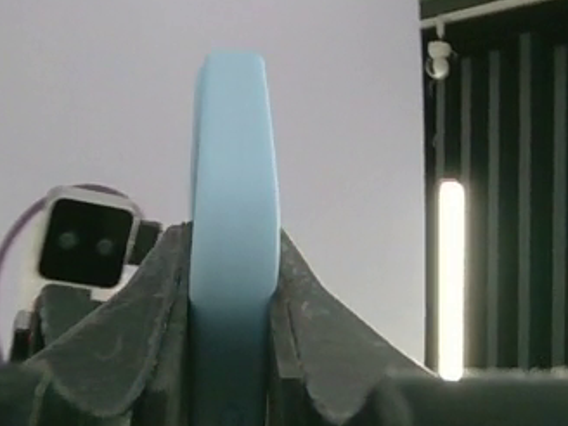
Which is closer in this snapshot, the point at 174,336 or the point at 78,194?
the point at 174,336

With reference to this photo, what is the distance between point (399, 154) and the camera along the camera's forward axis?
40.19 inches

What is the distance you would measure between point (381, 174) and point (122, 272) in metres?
0.69

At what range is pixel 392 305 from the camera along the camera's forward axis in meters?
1.03

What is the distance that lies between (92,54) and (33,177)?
15.8 cm

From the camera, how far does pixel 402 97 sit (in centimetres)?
101.8

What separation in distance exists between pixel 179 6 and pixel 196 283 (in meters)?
0.83

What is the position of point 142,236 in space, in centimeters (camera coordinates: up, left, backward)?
(-1.1, 7.0, -36.4)

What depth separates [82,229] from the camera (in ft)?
1.15

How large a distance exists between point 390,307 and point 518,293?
65.72 inches

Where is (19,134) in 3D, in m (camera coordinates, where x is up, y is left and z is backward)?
(0.090, 0.302, -0.828)

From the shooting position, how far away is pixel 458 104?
2809 mm

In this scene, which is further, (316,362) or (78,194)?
(78,194)

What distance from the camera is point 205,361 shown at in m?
0.10

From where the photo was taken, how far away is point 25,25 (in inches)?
32.26

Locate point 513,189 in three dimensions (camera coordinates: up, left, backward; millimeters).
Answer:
(83, -772, -2568)

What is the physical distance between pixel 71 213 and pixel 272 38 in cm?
63.7

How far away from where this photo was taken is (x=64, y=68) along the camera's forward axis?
84.1 centimetres

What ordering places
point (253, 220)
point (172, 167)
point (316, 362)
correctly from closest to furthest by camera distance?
point (316, 362)
point (253, 220)
point (172, 167)

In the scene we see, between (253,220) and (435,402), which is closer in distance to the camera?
(435,402)

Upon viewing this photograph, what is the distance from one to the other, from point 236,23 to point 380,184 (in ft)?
0.95

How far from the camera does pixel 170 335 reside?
0.09 meters

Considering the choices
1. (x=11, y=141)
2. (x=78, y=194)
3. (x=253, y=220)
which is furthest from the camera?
(x=11, y=141)
